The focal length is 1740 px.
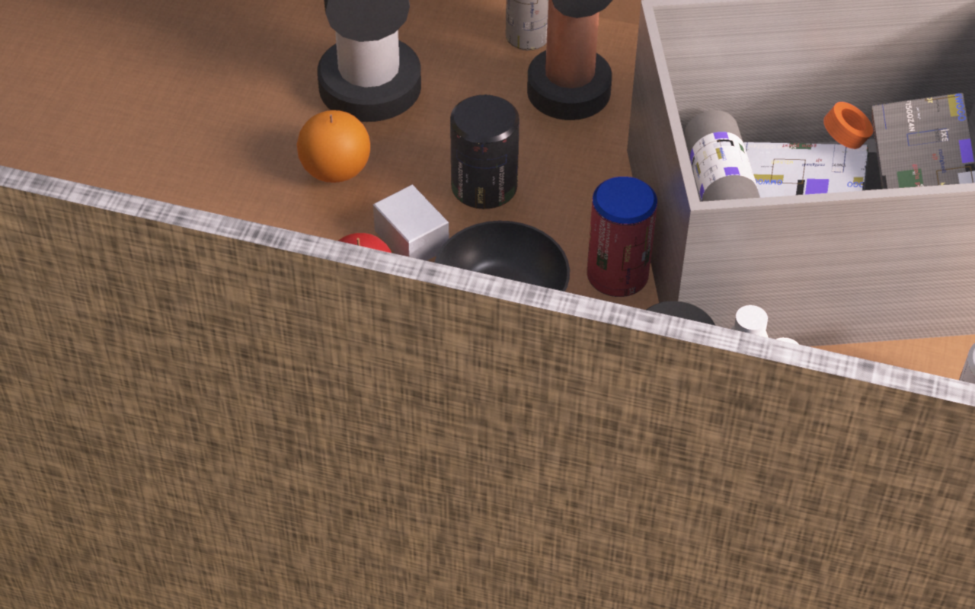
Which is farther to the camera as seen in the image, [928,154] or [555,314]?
[928,154]

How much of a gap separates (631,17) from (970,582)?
1216 mm

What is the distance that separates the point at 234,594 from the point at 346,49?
62.0cm

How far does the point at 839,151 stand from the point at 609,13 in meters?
0.628

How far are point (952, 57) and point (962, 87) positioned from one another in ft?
0.169

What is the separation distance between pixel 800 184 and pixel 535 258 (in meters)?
0.297

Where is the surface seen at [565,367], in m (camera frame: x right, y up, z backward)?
(0.060, -0.048, -1.332)

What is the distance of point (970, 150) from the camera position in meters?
1.817

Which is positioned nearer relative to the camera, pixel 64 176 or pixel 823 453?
pixel 823 453

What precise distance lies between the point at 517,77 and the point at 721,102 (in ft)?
0.868

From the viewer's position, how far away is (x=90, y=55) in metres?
2.075

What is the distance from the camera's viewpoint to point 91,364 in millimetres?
1521

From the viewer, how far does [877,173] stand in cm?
193.4

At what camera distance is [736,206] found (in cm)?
162.2

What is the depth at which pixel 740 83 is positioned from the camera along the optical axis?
1.901m

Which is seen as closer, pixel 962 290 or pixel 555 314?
pixel 555 314

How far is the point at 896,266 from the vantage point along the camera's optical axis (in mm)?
1710

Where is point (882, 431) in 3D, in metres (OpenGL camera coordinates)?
(0.291, -0.093, -1.281)

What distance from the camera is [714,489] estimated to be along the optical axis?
1.396 m

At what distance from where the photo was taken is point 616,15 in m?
2.425

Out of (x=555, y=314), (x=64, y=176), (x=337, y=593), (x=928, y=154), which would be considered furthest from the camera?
(x=64, y=176)

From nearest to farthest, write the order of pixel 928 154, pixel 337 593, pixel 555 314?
pixel 555 314, pixel 337 593, pixel 928 154

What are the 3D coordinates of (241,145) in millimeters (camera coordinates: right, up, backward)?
(-280, 182, -1980)
